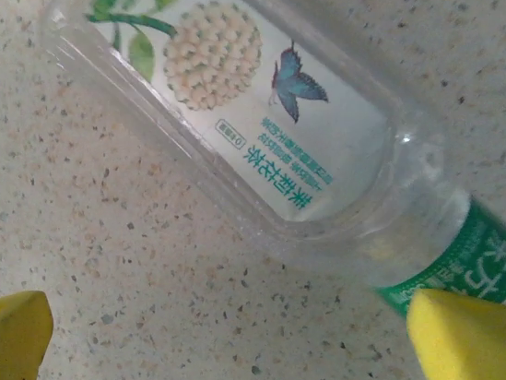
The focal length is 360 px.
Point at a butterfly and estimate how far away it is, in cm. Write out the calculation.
Pixel: (290, 83)
Opposite edges: (270, 97), (306, 73)
Span in the image = sqrt((306 - 270)**2 + (97 - 73)**2) = 43 px
Actual span ~ 1.0 cm
Distance from the camera = focal length * actual span / span in the image = 360 * 1.0 / 43 = 8.4 cm
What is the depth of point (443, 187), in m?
0.09
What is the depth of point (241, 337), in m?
0.14
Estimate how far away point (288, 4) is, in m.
0.15
